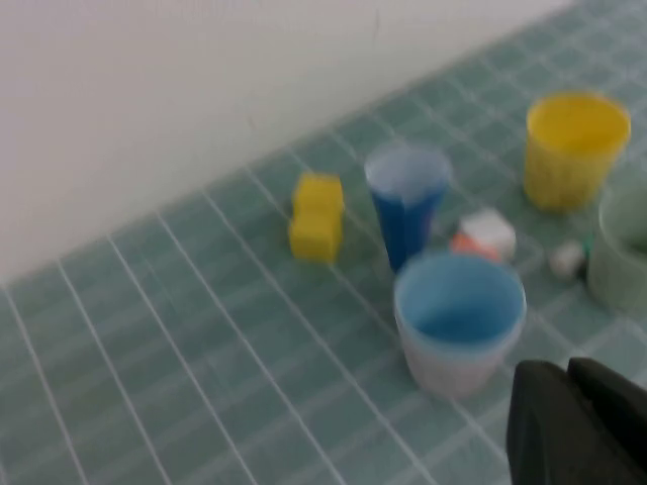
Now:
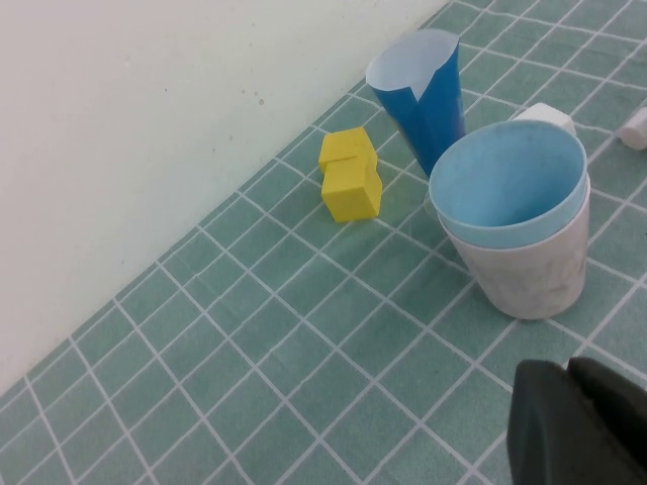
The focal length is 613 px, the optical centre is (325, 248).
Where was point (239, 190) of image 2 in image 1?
[204, 188]
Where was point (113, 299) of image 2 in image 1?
[56, 259]
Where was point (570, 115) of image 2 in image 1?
[513, 223]
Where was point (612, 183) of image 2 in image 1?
[528, 297]
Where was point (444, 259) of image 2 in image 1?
[378, 318]
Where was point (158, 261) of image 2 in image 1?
[109, 235]
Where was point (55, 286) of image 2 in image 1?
[4, 234]
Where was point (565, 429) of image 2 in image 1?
on the gripper
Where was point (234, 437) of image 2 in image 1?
[156, 431]
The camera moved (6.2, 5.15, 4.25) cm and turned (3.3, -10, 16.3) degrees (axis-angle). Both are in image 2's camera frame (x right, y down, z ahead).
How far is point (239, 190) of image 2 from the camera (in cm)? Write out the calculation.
Same point in image 1: (204, 188)
Lens distortion: small
With the camera's turn undone = (204, 188) rotated by (-3.3, 10, -16.3) degrees = (305, 245)
Parallax in x = 305 - 239 = 66 px
Pixels from centre = 305 - 325 = -20 px
Depth = (focal length * move right - pixels from centre * move ahead) / parallax = (613 * 6.2 - (-20) * 4.25) / 66 = (3800.6 - (-85)) / 66 = 3885.6 / 66 = 58.9 cm
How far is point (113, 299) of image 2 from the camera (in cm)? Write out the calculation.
Same point in image 1: (56, 259)
Lens distortion: small
With the camera's turn undone = (56, 259) rotated by (-3.3, 10, -16.3) degrees = (191, 349)
Parallax in x = 191 - 113 = 78 px
Pixels from centre = 191 - 325 = -134 px
Depth = (focal length * move right - pixels from centre * move ahead) / parallax = (613 * 6.2 - (-134) * 4.25) / 78 = (3800.6 - (-569.5)) / 78 = 4370.1 / 78 = 56.0 cm
